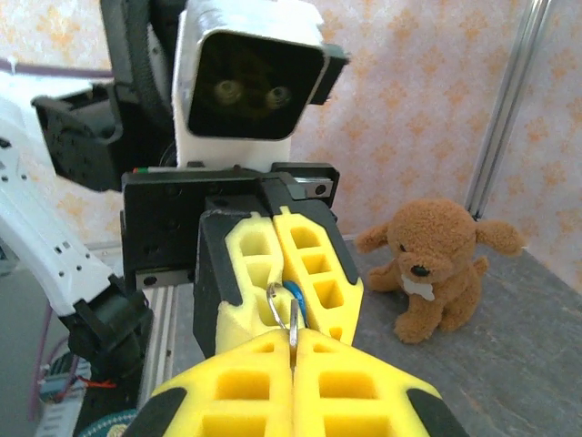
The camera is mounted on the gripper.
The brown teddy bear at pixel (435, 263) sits 456 millimetres from the camera.
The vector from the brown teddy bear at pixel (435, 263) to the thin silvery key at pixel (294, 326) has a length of 409 millimetres.
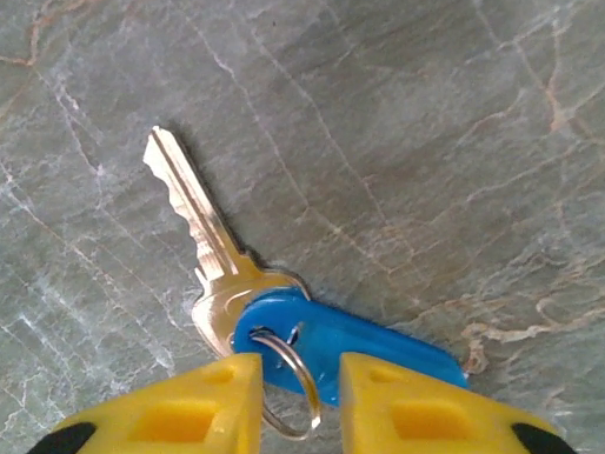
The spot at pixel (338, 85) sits 75 millimetres from the camera.
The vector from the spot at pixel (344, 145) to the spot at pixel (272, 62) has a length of 18 millimetres.
